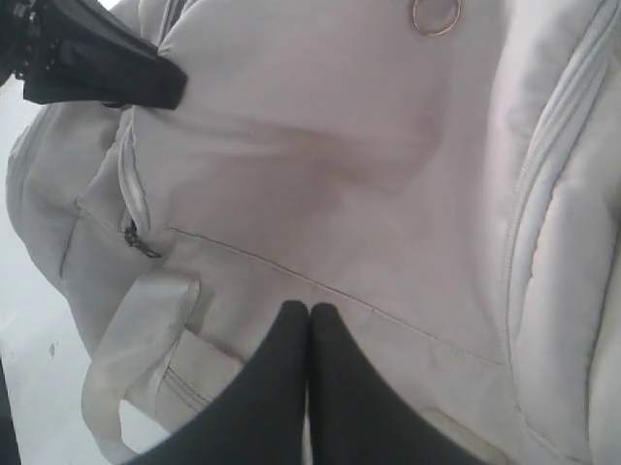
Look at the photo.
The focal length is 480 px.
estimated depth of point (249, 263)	35.7 centimeters
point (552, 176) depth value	17.1 centimeters
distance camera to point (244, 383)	8.0 centimeters
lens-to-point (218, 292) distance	35.4 centimeters
